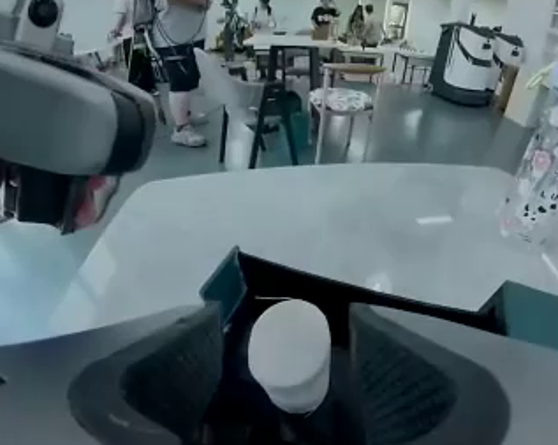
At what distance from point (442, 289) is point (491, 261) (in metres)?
0.09

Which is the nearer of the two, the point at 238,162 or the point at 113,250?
the point at 113,250

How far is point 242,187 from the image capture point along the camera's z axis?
35.8 centimetres

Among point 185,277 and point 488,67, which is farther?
point 488,67

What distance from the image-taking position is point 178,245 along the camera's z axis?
0.936 feet

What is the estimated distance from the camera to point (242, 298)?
0.20 m

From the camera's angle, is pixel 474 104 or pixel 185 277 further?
pixel 474 104

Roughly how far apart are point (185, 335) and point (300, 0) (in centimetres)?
592.6

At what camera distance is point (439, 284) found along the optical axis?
0.25 m

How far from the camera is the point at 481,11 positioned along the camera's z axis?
10.571 feet

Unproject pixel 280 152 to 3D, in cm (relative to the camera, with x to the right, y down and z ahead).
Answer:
(1.3, -50.3, 186.2)

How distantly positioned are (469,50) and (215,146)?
10.926ft

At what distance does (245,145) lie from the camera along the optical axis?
79.89 inches

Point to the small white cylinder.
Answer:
(291, 352)

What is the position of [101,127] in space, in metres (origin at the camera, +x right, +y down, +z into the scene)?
(-0.050, -0.025, 0.063)

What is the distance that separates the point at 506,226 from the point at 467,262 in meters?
0.07

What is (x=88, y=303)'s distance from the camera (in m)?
0.23

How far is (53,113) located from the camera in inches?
2.16
